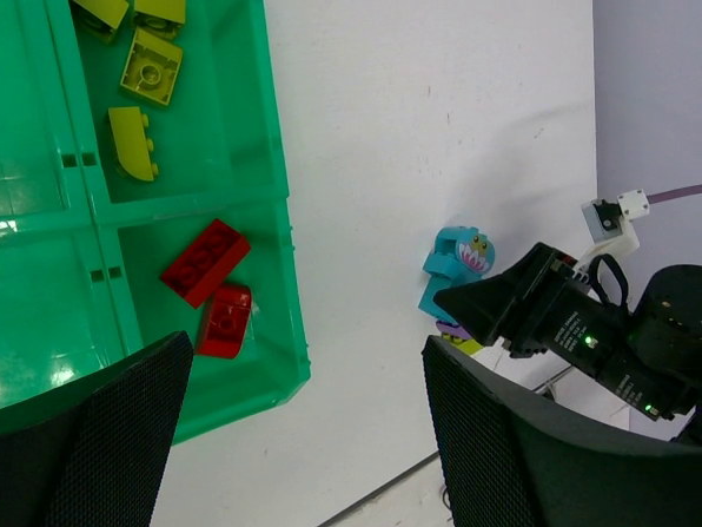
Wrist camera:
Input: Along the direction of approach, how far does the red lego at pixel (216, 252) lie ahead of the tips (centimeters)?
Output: It's 15.7 cm.
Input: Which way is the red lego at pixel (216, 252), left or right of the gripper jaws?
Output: From what I can see, left.
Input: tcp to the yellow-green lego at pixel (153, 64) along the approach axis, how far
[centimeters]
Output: The yellow-green lego at pixel (153, 64): 23.3 cm.
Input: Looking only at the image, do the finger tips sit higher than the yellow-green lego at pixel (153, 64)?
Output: No.
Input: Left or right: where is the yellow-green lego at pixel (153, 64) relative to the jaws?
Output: Left, as far as I can tell.
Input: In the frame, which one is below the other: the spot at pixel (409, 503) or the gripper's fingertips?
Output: In the frame, the spot at pixel (409, 503) is below the gripper's fingertips.
